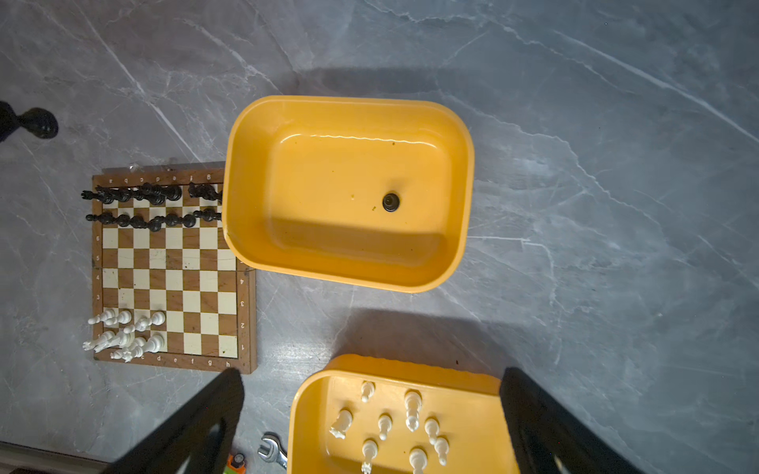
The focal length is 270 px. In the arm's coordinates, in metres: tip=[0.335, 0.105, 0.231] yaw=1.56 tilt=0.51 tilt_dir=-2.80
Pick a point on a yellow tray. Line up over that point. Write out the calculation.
Yellow tray: at (320, 155)
Going straight down, the gripper lands at: (400, 290)
Error right in the image ≈ -0.100 m
Error up in the image ≈ 0.137 m
Image right, in the arm's axes = (cos(yaw), sin(yaw)) = (cos(1.56), sin(1.56)) = (0.011, 1.000)
Image up, in the arm's axes = (-sin(yaw), cos(yaw)) = (-1.000, 0.011)
Move = error right × image right + error up × image up = -0.100 × (0.011, 1.000) + 0.137 × (-1.000, 0.011) = (-0.138, -0.098) m
Target = tip + move = (0.335, 0.105) + (-0.138, -0.098) = (0.197, 0.007) m
Length of the move = √((-0.138)² + (-0.098)²) = 0.169 m
Lined up to begin with (within 0.02 m)? 0.169 ≥ 0.02, so no
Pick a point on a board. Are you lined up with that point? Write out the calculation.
Board: at (172, 270)
Going straight down, the gripper lands at: (400, 290)
Error right in the image ≈ -0.298 m
Error up in the image ≈ 0.004 m
Image right, in the arm's axes = (cos(yaw), sin(yaw)) = (cos(1.56), sin(1.56)) = (0.011, 1.000)
Image up, in the arm's axes = (-sin(yaw), cos(yaw)) = (-1.000, 0.011)
Move = error right × image right + error up × image up = -0.298 × (0.011, 1.000) + 0.004 × (-1.000, 0.011) = (-0.007, -0.298) m
Target = tip + move = (0.335, 0.105) + (-0.007, -0.298) = (0.328, -0.193) m
Length of the move = √((-0.007)² + (-0.298)²) = 0.298 m
Lined up (within 0.02 m)? 0.298 ≥ 0.02, so no
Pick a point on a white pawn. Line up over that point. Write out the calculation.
White pawn: at (88, 346)
Going straight down, the gripper lands at: (400, 290)
Error right in the image ≈ -0.396 m
Error up in the image ≈ -0.086 m
Image right, in the arm's axes = (cos(yaw), sin(yaw)) = (cos(1.56), sin(1.56)) = (0.011, 1.000)
Image up, in the arm's axes = (-sin(yaw), cos(yaw)) = (-1.000, 0.011)
Move = error right × image right + error up × image up = -0.396 × (0.011, 1.000) + (-0.086) × (-1.000, 0.011) = (0.082, -0.397) m
Target = tip + move = (0.335, 0.105) + (0.082, -0.397) = (0.417, -0.292) m
Length of the move = √(0.082² + (-0.397)²) = 0.405 m
Lined up to begin with (within 0.02 m)? 0.405 ≥ 0.02, so no
